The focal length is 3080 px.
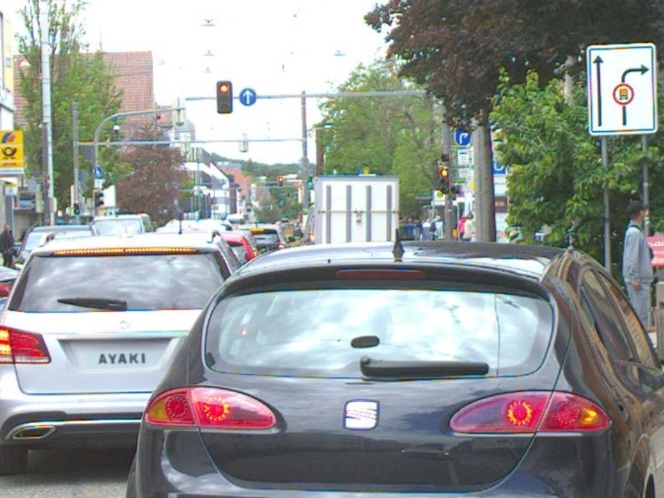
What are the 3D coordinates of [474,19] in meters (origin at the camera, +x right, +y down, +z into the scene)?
(2.75, -4.37, 59.10)

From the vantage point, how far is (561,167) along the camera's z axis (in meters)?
40.9

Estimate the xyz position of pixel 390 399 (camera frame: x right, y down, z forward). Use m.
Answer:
(0.18, 0.46, 9.52)

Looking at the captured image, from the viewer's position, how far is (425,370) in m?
10.1

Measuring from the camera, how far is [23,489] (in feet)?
60.0

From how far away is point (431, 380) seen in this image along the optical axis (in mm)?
9542

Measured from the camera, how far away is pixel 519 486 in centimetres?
946

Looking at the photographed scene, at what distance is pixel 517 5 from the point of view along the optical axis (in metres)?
47.7

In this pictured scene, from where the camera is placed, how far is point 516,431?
924 cm

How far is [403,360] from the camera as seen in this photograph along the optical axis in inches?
398

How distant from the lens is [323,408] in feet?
31.3

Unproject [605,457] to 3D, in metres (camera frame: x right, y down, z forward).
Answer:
(0.84, 0.63, 9.45)
